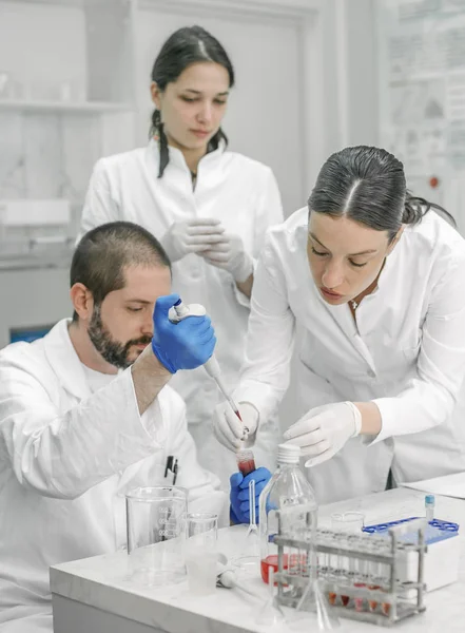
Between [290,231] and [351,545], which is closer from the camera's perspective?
[351,545]

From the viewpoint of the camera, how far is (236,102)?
12.9ft

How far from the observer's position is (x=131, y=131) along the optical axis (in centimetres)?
359

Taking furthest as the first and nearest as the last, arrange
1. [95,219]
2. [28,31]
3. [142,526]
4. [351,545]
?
[28,31] > [95,219] > [142,526] > [351,545]

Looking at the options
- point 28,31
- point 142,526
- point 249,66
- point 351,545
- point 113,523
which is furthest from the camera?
point 249,66

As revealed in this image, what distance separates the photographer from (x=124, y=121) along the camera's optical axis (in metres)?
3.58

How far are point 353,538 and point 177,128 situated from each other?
1.63 meters

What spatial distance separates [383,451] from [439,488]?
0.20m

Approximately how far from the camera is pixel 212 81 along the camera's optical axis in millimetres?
2607

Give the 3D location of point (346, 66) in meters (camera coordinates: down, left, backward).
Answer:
(-1.02, -0.46, -4.01)

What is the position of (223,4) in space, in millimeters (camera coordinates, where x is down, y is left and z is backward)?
(-1186, 36, -3744)

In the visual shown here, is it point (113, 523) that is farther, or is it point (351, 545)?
point (113, 523)

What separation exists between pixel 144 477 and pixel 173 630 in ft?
2.10

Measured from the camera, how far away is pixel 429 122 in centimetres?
371

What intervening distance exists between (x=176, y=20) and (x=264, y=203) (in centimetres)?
121

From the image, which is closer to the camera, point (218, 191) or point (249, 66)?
point (218, 191)

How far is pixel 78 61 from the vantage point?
346 cm

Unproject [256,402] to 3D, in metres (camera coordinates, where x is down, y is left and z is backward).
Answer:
(0.18, -0.05, -2.08)

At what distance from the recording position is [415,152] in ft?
12.4

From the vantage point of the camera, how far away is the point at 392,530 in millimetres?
1221

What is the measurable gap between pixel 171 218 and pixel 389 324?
0.92 meters

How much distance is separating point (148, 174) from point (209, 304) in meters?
0.40

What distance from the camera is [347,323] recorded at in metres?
2.08
